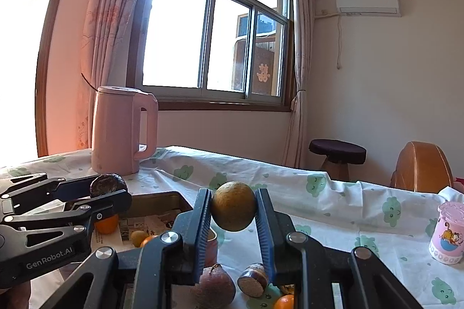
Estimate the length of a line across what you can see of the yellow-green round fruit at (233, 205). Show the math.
Actual size: about 2.7 cm
Edge pixels: (229, 231), (238, 181)
Size in the image = sqrt((238 - 229)^2 + (231 - 181)^2) = 51 px
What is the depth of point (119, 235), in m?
0.280
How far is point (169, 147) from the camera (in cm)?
60.2
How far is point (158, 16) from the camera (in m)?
1.271
